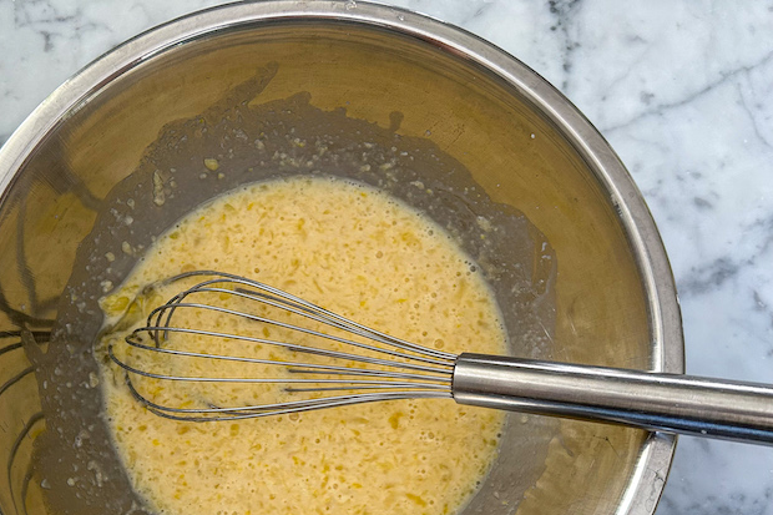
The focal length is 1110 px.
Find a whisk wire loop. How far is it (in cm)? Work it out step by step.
Pixel: (326, 378)
Edge pixels: (109, 346), (450, 370)
Apparent span = √((450 − 109)² + (370 − 346)²) = 342 px
Physical span ≈ 13.2 cm
Distance = focal length × physical span / apparent span = 1110 × 13.2 / 342 = 42.8 cm
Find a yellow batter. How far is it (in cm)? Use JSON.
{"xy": [332, 450], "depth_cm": 43.1}
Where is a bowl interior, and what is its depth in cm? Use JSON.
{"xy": [474, 198], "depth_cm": 43.2}
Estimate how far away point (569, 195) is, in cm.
38.9
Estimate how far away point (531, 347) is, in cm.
43.5
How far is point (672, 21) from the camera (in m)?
0.449
